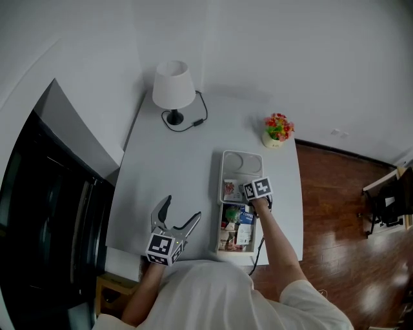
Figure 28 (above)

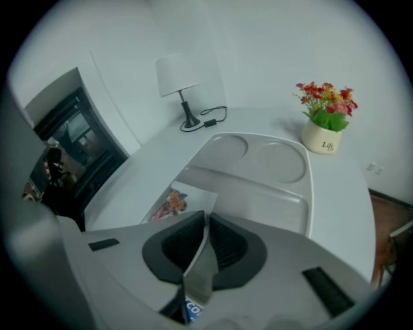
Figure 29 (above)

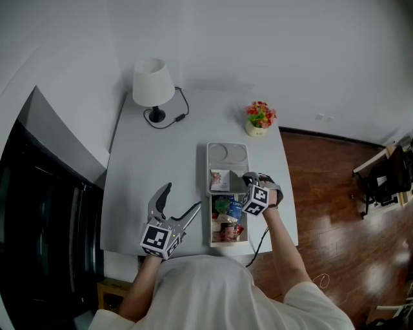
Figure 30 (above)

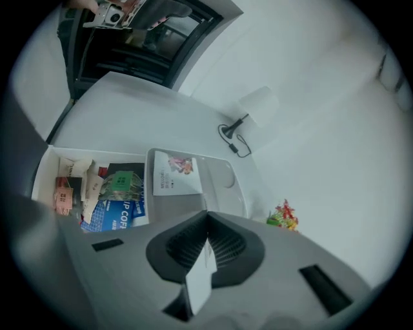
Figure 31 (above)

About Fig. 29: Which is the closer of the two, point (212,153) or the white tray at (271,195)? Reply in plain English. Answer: The white tray at (271,195) is closer.
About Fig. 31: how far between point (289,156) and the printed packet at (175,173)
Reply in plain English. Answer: Straight line: 73.5 centimeters.
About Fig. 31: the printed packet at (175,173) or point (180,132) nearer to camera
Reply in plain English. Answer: the printed packet at (175,173)
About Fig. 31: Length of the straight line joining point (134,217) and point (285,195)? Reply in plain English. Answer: 92.1 centimeters or so.
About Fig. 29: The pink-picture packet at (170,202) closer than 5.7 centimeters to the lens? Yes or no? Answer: no
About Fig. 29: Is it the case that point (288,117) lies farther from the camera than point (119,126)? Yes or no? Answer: no
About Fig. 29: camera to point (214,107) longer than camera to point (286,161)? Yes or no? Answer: yes
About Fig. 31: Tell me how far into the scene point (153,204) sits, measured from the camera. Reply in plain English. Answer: That's 13.6 centimeters.
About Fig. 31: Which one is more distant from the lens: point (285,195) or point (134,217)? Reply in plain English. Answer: Point (285,195) is further away.
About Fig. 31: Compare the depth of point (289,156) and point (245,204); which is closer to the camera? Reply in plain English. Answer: Point (245,204) is closer.
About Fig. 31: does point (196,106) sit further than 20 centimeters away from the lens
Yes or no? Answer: yes
